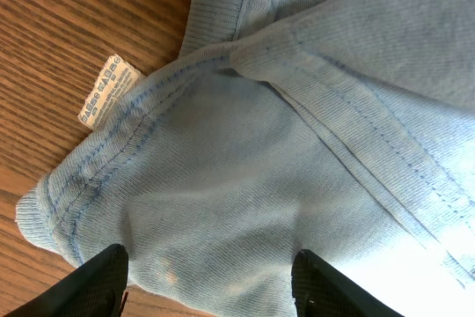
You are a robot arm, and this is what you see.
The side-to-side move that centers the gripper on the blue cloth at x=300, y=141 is 1.2 inches to the right.
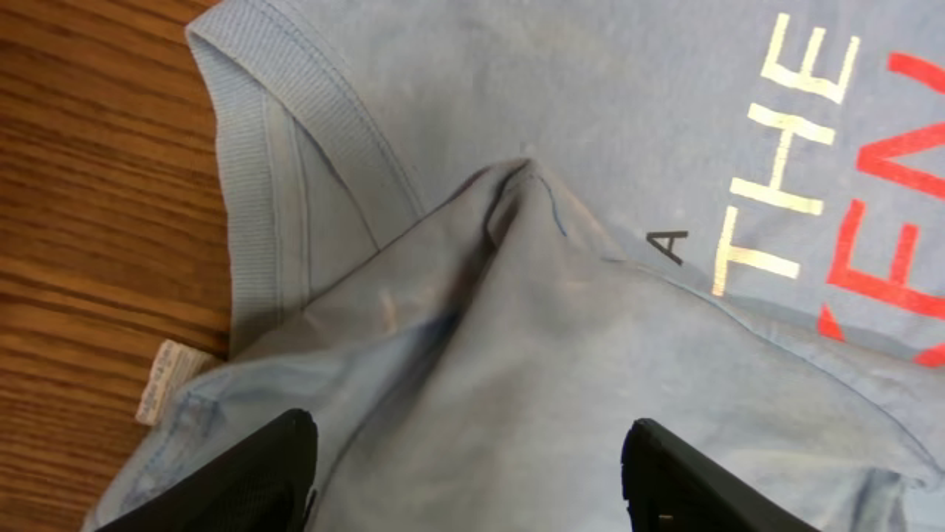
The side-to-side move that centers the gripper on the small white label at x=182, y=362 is 3.5 inches to the left.
